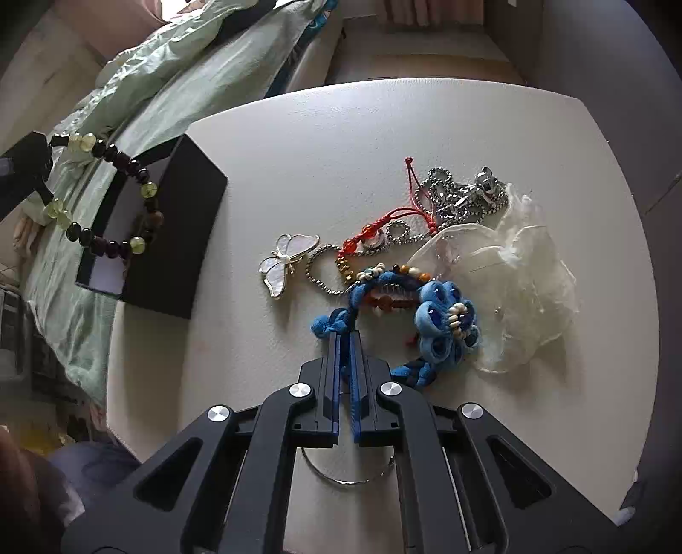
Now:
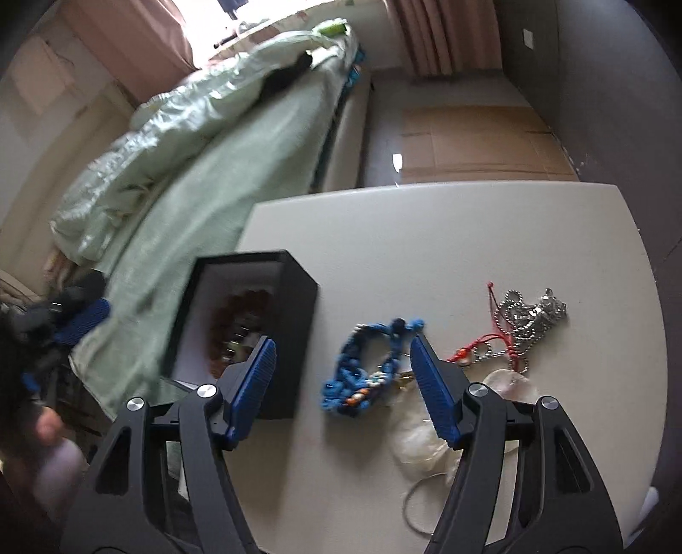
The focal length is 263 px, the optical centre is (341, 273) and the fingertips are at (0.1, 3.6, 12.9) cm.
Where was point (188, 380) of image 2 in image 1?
[102, 287]
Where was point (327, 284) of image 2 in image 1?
[235, 178]
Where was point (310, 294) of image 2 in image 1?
[215, 185]
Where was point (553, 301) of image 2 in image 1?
[491, 180]
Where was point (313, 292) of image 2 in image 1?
[219, 183]
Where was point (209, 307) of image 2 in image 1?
[125, 216]
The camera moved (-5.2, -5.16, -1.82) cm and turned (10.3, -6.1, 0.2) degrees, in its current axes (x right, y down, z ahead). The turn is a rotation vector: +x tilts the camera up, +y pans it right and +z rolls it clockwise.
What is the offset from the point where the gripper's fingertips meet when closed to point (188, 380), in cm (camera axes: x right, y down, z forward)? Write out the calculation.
Same point in image 1: (102, 287)
Lens distortion: too large to triangulate
Estimated depth ≈ 18.8 cm
Right of the camera ≈ -13.5 cm
Down from the camera ≈ 9.4 cm
From the fingertips = (right, down, depth) − fingertips = (-13.5, 9.4, 18.8) − (0.1, 3.6, 12.9) = (-13.6, 5.8, 5.9) cm
Between the fingers? no
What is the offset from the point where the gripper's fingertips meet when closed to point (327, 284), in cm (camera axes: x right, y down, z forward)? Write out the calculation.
Same point in image 1: (235, 178)
Lens distortion: too large to triangulate
Estimated depth ≈ 22.7 cm
Right of the camera = (x − centre x) × depth ÷ focal length = (327 − 341) × 22.7 ÷ 263 = -1.2 cm
Down from the camera = (y − centre y) × depth ÷ focal length = (284 − 273) × 22.7 ÷ 263 = 0.9 cm
From the fingertips = (right, down, depth) − fingertips = (-1.2, 0.9, 22.7) − (0.1, 3.6, 12.9) = (-1.3, -2.7, 9.8) cm
Between the fingers? no
